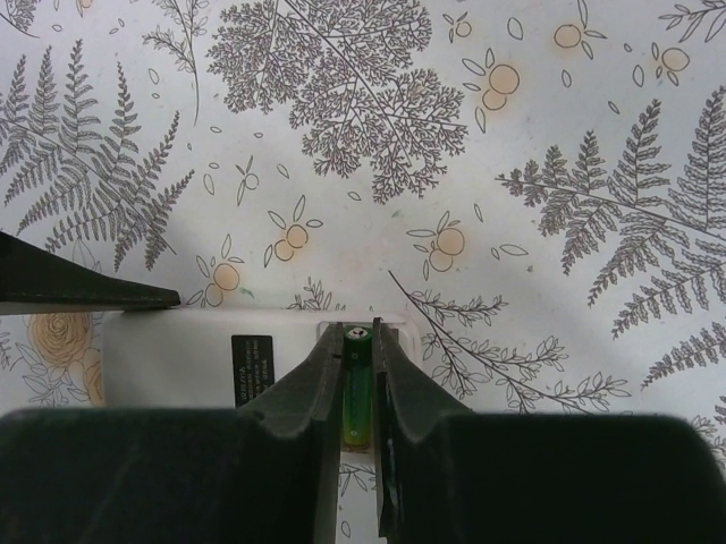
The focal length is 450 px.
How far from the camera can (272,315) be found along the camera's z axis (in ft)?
0.55

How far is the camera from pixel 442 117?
162 millimetres

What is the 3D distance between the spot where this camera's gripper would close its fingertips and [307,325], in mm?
23

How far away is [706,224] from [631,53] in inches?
2.38

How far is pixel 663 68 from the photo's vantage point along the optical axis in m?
0.14

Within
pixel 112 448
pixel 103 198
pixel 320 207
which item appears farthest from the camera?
pixel 103 198

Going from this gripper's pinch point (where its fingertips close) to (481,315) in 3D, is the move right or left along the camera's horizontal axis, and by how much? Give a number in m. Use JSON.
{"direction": "right", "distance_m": 0.043}

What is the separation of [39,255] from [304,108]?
0.349 ft

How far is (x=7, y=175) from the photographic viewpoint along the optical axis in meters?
0.23

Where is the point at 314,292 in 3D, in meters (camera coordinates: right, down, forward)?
(-0.019, 0.006, 0.177)

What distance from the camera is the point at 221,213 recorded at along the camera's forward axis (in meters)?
0.19

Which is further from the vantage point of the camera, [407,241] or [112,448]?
[407,241]

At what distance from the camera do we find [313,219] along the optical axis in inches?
6.97

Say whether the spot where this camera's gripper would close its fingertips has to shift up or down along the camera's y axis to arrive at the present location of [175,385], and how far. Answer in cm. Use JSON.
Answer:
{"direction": "down", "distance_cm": 2.4}

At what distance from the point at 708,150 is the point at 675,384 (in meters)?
0.07

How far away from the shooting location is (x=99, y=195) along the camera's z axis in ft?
0.69

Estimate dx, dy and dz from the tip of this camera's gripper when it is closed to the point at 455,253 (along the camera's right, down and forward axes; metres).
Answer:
(0.034, -0.028, 0.011)

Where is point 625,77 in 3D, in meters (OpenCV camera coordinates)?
(0.086, -0.065, 0.145)

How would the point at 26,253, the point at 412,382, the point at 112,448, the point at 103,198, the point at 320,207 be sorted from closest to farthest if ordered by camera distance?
the point at 112,448, the point at 412,382, the point at 26,253, the point at 320,207, the point at 103,198

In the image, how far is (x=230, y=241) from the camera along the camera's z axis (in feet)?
0.62

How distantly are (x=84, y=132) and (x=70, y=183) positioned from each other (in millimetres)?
26

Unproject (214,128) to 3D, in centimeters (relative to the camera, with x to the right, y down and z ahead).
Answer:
(-6.4, -6.4, 19.1)

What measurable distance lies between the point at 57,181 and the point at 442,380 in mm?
207

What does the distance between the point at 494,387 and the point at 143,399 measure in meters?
0.14

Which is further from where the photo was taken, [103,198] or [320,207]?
[103,198]

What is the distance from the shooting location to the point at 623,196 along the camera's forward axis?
14.5cm

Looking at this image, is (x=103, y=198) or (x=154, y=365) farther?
(x=103, y=198)
